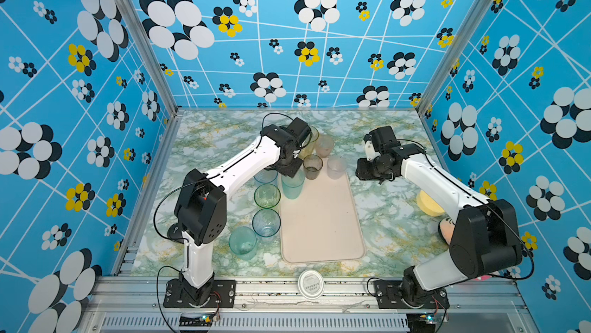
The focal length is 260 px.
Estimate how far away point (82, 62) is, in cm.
71.2
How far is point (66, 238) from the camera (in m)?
0.67
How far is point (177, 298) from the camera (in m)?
0.74
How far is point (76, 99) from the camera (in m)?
0.70
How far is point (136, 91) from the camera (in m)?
1.00
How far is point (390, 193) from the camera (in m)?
0.95
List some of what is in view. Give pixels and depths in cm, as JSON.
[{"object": "blue glass", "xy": [266, 225], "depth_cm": 86.0}, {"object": "teal glass lowest", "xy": [243, 242], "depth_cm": 83.9}, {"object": "beige plastic tray", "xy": [316, 226], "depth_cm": 87.7}, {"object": "white round lid", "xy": [311, 284], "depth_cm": 71.5}, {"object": "aluminium front rail", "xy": [280, 306], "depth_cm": 73.8}]
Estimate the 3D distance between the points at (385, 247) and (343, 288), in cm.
18.9
